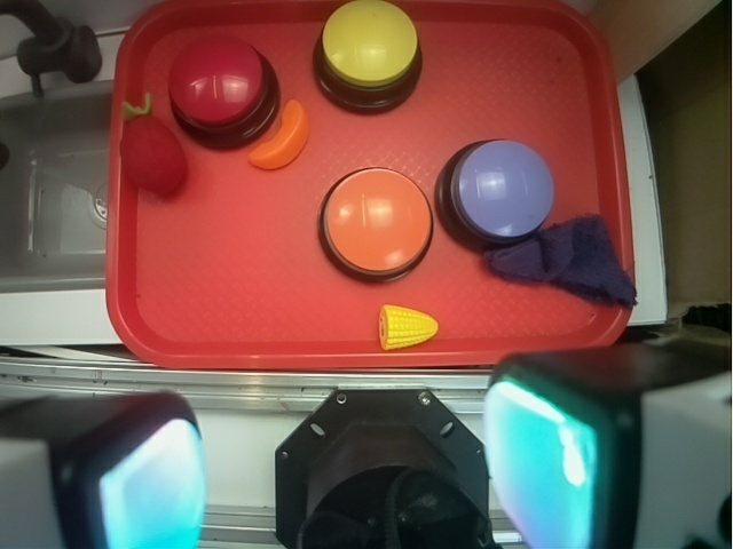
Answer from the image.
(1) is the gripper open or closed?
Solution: open
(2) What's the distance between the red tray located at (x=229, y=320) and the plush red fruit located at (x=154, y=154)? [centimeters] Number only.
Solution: 13.1
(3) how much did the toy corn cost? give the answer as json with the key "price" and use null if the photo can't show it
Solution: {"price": null}
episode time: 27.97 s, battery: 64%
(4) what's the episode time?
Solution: the episode time is 27.97 s.
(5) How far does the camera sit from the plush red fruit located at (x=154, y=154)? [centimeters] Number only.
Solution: 25.8
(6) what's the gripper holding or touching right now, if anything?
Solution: nothing
